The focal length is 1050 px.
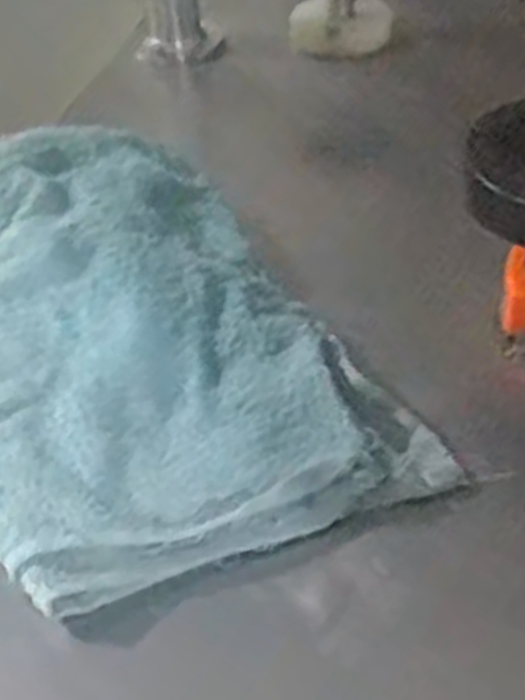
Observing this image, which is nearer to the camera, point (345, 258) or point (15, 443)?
point (15, 443)

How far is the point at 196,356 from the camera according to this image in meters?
0.48

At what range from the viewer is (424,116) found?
0.73 metres

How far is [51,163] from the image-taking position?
0.56 m

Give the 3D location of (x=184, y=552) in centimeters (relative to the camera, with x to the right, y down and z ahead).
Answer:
(-3.0, 7.8, 40.7)

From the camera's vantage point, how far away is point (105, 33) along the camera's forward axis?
3.135ft

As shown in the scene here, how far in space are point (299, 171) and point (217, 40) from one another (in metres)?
0.11

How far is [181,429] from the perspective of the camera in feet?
1.51

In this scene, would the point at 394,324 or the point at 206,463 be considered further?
the point at 394,324

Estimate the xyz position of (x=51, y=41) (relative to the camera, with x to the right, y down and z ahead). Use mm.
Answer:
(-194, -284, 975)

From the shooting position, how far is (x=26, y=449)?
44.4 centimetres

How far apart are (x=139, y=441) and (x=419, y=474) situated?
0.393 feet

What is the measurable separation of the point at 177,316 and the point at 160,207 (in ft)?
0.25

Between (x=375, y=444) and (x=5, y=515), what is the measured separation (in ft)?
0.50

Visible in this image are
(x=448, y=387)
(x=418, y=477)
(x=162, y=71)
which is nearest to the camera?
(x=418, y=477)

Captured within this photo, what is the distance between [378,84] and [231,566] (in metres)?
0.44

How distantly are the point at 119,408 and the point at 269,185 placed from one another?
0.38 m

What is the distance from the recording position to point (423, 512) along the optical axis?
16.91 inches

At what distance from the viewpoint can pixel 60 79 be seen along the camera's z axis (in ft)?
3.25

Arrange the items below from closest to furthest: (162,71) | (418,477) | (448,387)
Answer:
(418,477) → (448,387) → (162,71)

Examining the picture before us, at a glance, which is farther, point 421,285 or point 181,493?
point 421,285

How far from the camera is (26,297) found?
1.694 ft

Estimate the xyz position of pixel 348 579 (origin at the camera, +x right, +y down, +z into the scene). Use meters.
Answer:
(0.035, 0.092, 0.422)
